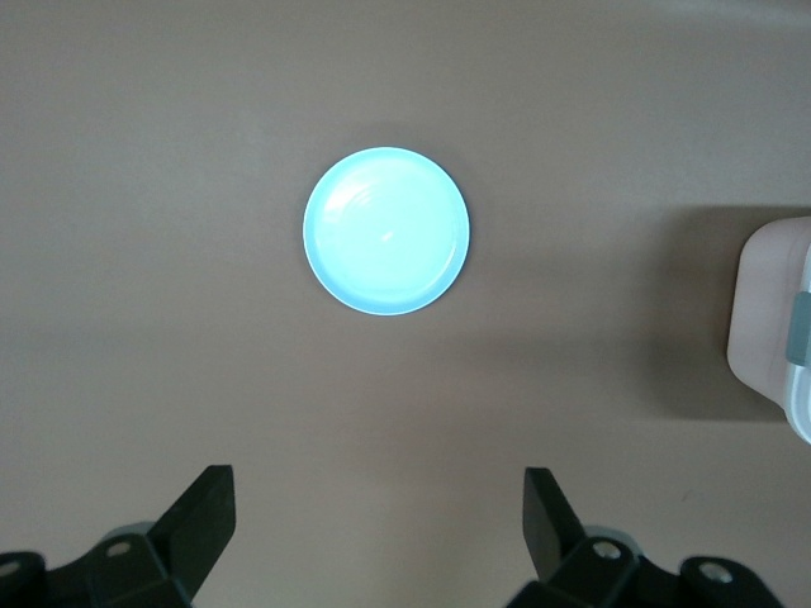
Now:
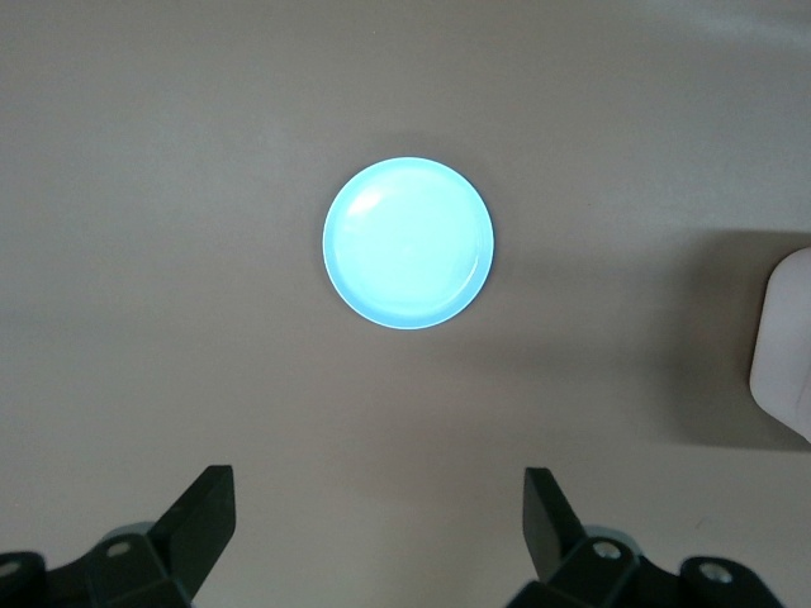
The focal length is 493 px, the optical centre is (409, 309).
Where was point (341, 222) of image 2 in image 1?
[321, 213]
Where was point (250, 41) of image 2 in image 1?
[225, 40]
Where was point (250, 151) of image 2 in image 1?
[229, 148]
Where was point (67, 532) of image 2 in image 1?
[68, 527]
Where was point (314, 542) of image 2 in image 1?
[309, 528]
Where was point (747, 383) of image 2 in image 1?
[724, 355]
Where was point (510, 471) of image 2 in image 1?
[499, 453]
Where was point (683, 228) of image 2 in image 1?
[655, 206]
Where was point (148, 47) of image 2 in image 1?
[127, 50]
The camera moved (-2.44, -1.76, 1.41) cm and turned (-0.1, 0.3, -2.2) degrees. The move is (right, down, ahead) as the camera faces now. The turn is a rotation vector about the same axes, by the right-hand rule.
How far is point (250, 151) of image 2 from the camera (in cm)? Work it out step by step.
Match in image 1: (229, 148)
Lens distortion: small
Corrected for the turn = (229, 148) rotated by (0.1, -0.3, 2.2) degrees = (232, 140)
Disparity in x = 232 - 250 = -18 px
Pixels from centre = 232 - 409 = -177 px
Depth = (focal length * move right - pixels from centre * move ahead) / disparity = (493 * (-2.44) - (-177) * 1.41) / (-18) = (-1202.92 - (-249.57)) / (-18) = -953.35 / (-18) = 53.0 cm
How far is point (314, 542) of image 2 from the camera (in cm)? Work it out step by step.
Match in image 1: (309, 528)
Lens distortion: small
Corrected for the turn = (309, 528) rotated by (0.1, -0.3, 2.2) degrees = (298, 523)
Disparity in y = 523 - 542 = -19 px
Pixels from centre = 523 - 309 = 214 px
Depth = (focal length * move down - pixels from centre * move ahead) / disparity = (493 * (-1.76) - 214 * 1.41) / (-19) = (-867.68 - 301.74) / (-19) = -1169.42 / (-19) = 61.5 cm
